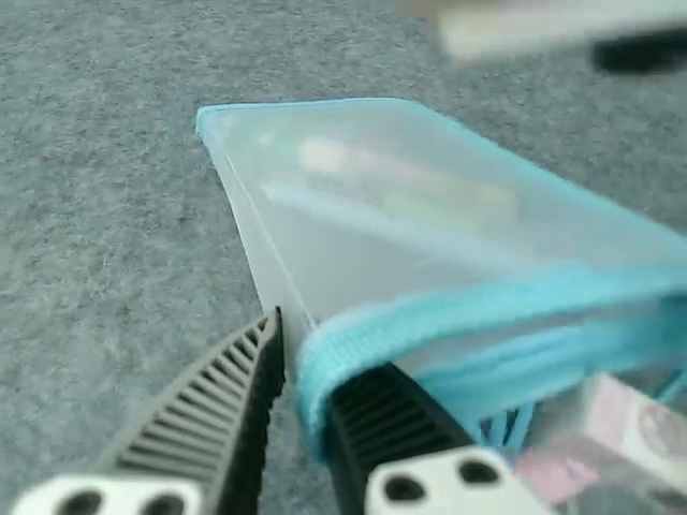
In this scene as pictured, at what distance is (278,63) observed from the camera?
0.321 meters

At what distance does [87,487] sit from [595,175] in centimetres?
30.3

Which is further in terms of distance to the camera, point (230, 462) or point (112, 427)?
point (112, 427)

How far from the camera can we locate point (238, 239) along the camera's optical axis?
236 millimetres

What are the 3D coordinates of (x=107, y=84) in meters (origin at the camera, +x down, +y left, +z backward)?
(-0.105, 0.141, -0.292)

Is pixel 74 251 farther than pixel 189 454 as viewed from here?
Yes

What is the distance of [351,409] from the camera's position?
3.69 inches

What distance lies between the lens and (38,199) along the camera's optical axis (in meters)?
0.240

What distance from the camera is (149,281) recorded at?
8.63 inches

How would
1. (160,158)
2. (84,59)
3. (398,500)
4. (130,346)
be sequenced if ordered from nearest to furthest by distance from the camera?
(398,500) → (130,346) → (160,158) → (84,59)

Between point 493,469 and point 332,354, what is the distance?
1.49 inches

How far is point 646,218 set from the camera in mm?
273

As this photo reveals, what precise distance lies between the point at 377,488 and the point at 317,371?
1.26 inches

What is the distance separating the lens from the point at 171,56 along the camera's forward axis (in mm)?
313

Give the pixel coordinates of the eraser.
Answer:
(617, 430)

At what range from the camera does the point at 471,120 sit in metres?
0.309

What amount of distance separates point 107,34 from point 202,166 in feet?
0.448

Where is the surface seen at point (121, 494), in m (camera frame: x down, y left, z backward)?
(0.034, 0.032, -0.070)
